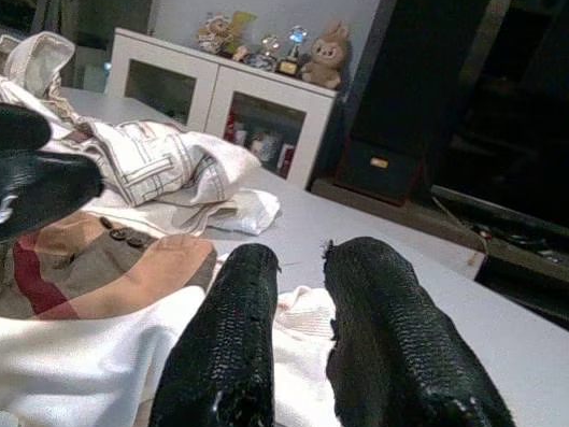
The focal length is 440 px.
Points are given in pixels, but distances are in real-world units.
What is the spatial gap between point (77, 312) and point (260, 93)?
1226mm

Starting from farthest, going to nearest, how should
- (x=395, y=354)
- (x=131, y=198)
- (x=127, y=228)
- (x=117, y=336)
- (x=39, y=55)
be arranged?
1. (x=39, y=55)
2. (x=131, y=198)
3. (x=127, y=228)
4. (x=117, y=336)
5. (x=395, y=354)

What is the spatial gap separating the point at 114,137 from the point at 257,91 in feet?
3.138

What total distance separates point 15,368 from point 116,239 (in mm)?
111

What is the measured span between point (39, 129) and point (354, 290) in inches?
6.81

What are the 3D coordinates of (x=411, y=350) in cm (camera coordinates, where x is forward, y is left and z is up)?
(6.2, -1.8, -1.9)

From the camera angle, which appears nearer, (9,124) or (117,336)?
(9,124)

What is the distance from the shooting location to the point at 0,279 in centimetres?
23.0

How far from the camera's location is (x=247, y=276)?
83 mm

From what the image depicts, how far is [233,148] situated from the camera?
53.7 centimetres

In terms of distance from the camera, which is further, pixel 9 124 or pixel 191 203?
pixel 191 203

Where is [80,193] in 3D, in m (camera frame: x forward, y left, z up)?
(0.145, 0.070, 0.007)

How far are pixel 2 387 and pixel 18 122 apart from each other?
0.126m

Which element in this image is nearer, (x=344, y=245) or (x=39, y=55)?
(x=344, y=245)

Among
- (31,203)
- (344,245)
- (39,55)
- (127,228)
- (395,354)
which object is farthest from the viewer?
(39,55)

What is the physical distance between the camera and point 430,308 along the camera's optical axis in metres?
0.070

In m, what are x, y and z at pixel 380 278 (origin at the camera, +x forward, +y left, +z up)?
(0.079, -0.017, -0.012)

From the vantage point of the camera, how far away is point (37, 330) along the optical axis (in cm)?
22.3

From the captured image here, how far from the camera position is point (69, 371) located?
0.689 ft

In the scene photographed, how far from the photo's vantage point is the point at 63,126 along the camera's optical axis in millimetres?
579

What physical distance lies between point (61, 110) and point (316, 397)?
54.8 centimetres

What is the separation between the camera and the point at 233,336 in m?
0.065

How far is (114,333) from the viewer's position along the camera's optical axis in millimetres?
236
